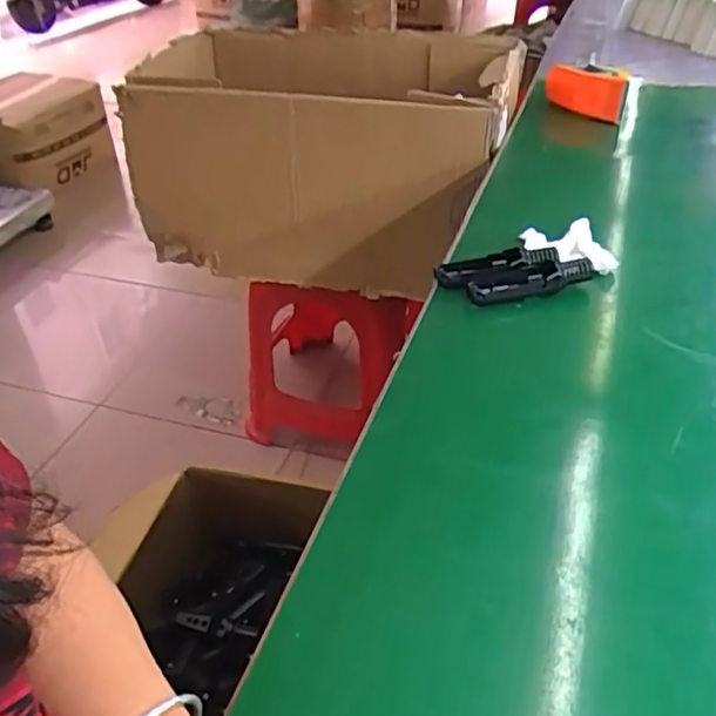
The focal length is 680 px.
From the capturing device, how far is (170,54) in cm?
131.4

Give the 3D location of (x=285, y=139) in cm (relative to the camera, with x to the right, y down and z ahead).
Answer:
(-11.7, -35.4, 109.8)

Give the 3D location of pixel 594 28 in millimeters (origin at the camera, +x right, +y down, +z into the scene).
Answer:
(525, -731, 1508)

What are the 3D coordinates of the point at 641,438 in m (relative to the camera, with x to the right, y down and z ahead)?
(0.211, 0.060, 0.506)

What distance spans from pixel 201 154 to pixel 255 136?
107 mm

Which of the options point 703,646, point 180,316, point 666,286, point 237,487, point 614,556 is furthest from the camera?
point 180,316

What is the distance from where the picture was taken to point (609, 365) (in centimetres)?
58.1

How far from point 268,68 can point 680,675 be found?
1.338m

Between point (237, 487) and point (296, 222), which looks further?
point (296, 222)

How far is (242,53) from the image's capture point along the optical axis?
1412 millimetres

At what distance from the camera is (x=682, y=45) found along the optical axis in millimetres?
1352

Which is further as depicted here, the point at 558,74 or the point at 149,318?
the point at 149,318

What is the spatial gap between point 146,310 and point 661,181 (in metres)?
1.674

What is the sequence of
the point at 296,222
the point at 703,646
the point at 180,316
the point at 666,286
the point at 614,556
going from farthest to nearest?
the point at 180,316
the point at 296,222
the point at 666,286
the point at 614,556
the point at 703,646

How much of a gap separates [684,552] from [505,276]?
0.320m

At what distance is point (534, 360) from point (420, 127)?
0.536m

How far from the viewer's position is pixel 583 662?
37.3cm

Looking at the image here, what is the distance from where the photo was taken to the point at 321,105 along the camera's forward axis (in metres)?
1.041

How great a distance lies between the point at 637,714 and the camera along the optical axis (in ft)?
1.147

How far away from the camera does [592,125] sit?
1.046 m

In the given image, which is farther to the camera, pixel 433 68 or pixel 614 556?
pixel 433 68

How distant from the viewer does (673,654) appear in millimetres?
373

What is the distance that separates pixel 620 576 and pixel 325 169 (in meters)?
0.849
